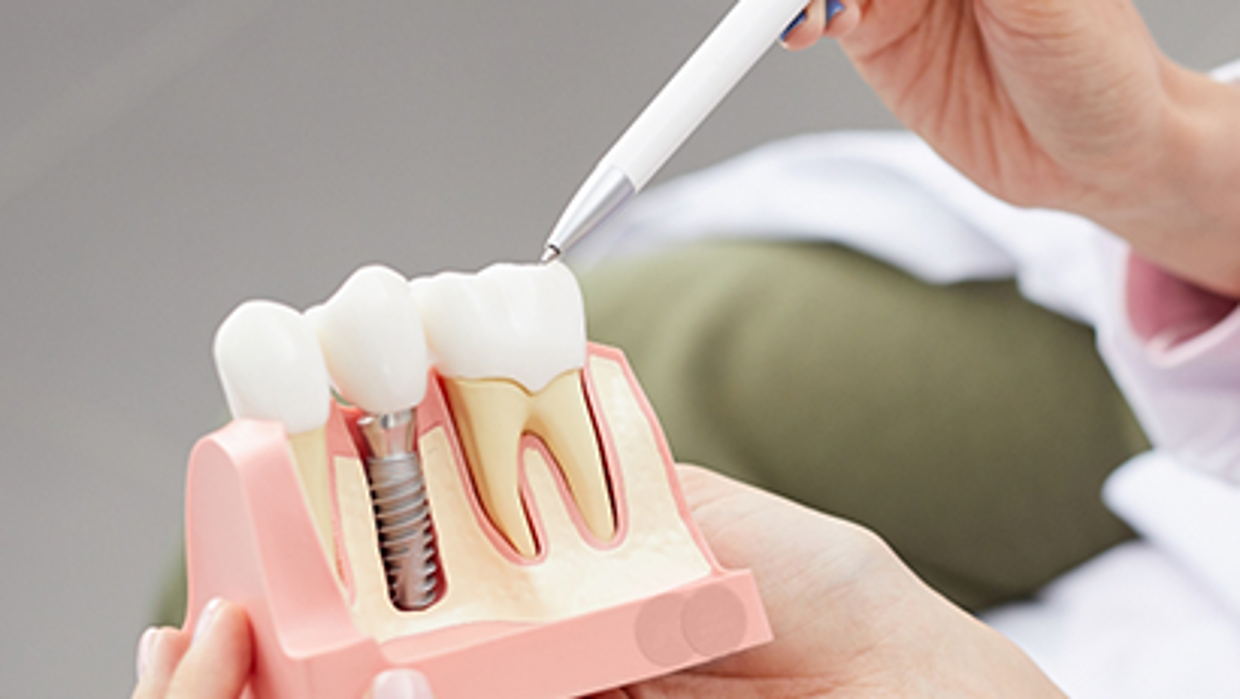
### What's the end-to-end length of the dental implant screw? Round it. Tell me briefly.
Estimated 4 cm.

### What gripper opening do I need for the dental implant screw? Round it. Tell me briefly.
roughly 1 cm

### Along the viewing direction, how far away is the white pen at (736, 40)? Round it. Tell me briefly.
Close to 66 cm.

### Work out how far the pink gum tissue model at (449, 506) is from the white pen at (736, 40). Round it. Tell me briefly.
~12 cm

